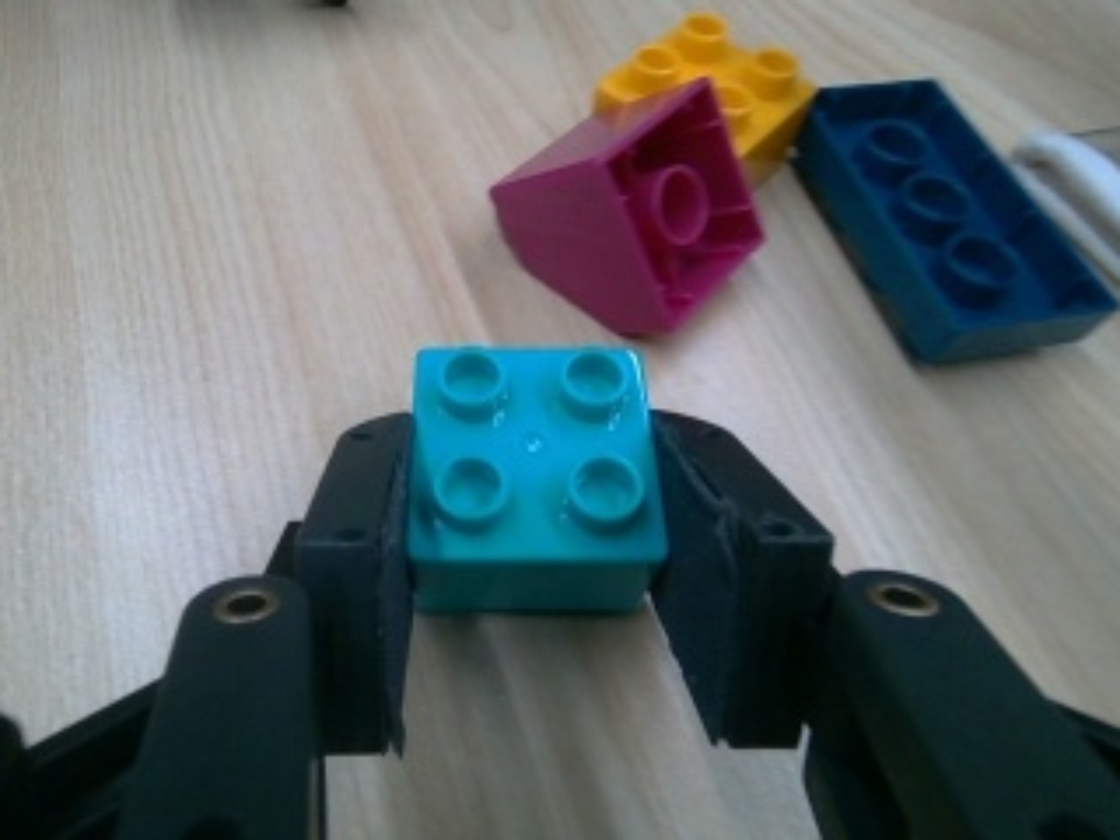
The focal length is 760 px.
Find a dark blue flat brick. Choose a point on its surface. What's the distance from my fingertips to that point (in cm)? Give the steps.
Where the fingertips would meet: at (528, 464), depth ≈ 11.2 cm
Dark blue flat brick: at (953, 222), depth ≈ 13.9 cm
Forward = object depth − fingertip depth = 13.9 − 11.2 = 2.7 cm
Right of the fingertips ≈ 8.1 cm
Down from the fingertips ≈ -4.3 cm
Total distance = √(forward² + right² + down²) = √(2.7² + 8.1² + (-4.3)²) = 9.6 cm
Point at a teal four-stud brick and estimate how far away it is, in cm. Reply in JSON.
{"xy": [533, 477], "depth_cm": 8.4}
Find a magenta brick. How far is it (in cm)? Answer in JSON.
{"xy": [638, 204], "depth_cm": 12.6}
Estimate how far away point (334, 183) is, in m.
0.15
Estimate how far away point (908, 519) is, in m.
0.12
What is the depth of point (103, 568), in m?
0.11
